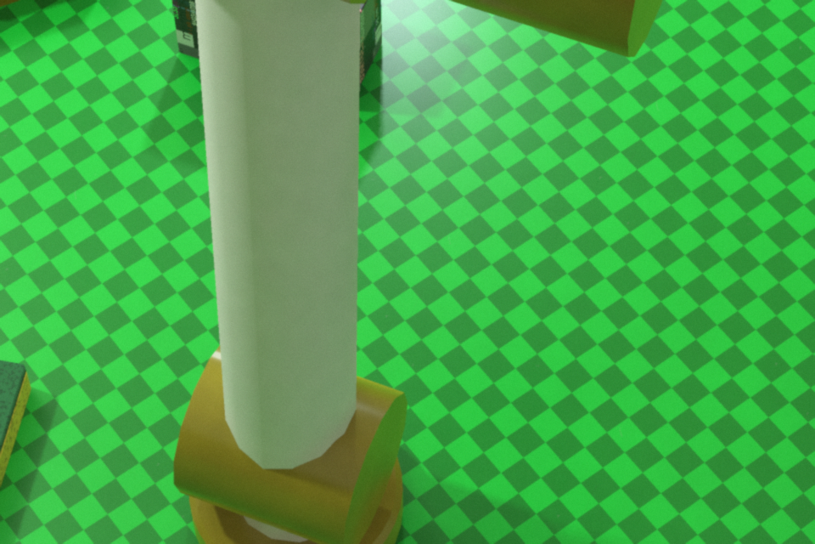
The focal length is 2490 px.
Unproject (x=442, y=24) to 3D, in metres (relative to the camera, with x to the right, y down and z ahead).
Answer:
(0.025, -0.178, 1.789)

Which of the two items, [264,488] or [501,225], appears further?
[501,225]

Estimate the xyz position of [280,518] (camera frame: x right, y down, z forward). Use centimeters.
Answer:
(-7.6, 14.6, 148.1)

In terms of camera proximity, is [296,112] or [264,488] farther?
[264,488]

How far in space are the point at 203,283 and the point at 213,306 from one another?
0.019m

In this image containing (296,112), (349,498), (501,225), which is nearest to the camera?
(296,112)

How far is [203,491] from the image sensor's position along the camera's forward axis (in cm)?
149.2

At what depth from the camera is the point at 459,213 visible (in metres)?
1.705

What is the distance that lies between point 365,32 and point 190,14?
4.82 inches

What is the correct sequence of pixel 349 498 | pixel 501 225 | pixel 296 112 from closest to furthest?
pixel 296 112 → pixel 349 498 → pixel 501 225

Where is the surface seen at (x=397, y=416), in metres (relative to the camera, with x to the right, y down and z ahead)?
(-0.006, 0.088, 1.508)

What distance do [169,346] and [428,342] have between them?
6.77 inches

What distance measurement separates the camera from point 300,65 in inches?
45.69

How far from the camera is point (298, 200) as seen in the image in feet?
4.086

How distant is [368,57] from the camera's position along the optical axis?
5.755 ft

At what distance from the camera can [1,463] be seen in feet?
5.215

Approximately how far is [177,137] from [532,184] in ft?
0.823

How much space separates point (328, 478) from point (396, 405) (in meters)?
0.068

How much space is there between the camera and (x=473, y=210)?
5.600 feet

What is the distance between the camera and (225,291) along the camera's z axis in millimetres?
1340

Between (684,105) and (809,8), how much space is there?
12.8 cm

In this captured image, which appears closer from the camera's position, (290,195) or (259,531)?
(290,195)

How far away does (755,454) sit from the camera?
160.9 cm
